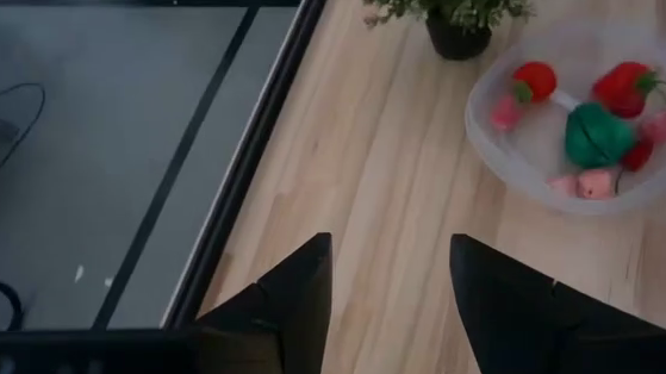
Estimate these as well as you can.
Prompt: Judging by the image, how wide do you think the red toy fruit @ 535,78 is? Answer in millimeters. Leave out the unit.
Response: 38

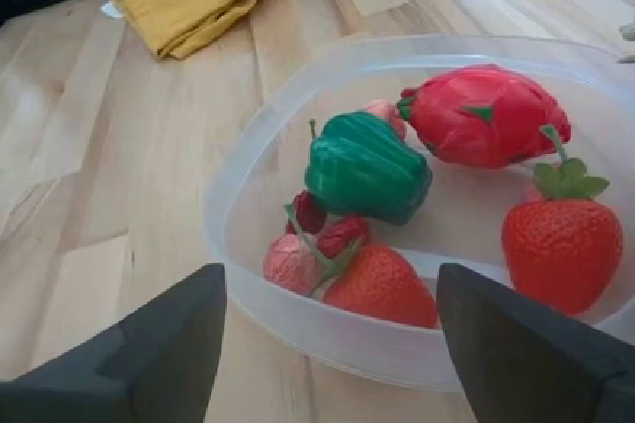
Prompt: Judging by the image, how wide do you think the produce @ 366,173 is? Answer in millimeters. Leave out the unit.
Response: 53

